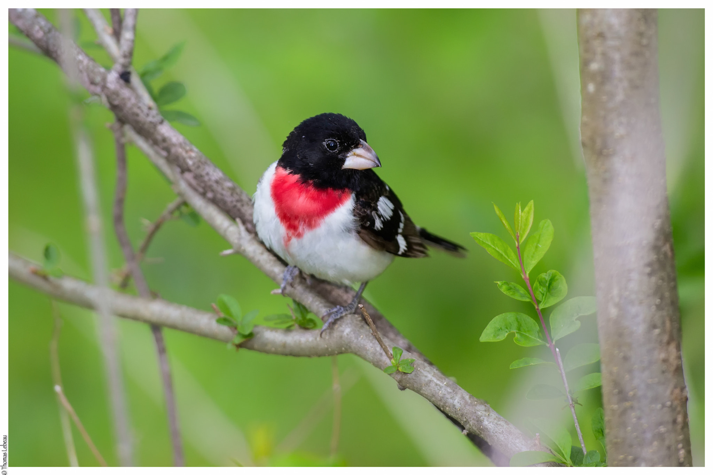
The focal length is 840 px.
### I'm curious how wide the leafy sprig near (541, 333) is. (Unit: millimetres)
The span of the leafy sprig near (541, 333) from edge to edge is 52 millimeters.

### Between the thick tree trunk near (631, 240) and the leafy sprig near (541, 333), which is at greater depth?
As for the thick tree trunk near (631, 240) and the leafy sprig near (541, 333), the farther away is the leafy sprig.

